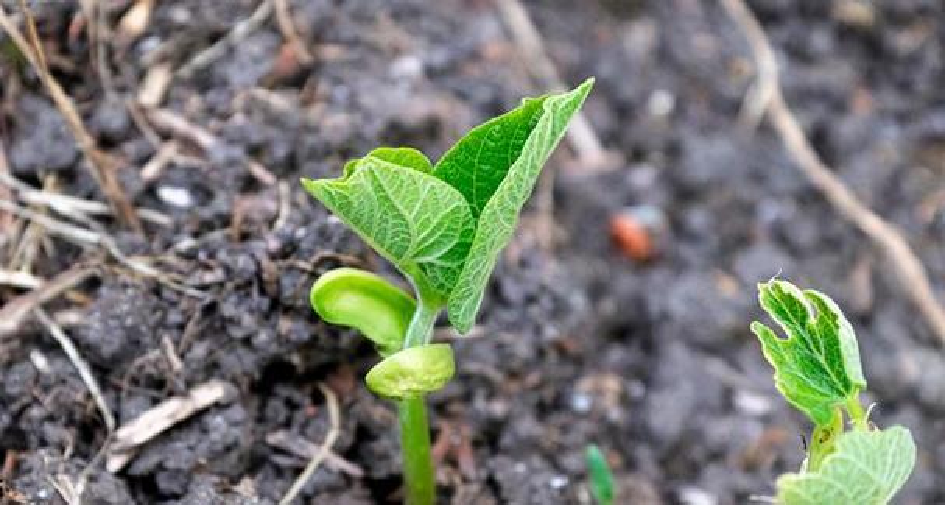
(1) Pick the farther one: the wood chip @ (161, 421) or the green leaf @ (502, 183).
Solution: wood chip
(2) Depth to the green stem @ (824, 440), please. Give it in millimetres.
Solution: 265
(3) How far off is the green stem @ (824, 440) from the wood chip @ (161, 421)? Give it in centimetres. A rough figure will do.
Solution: 11
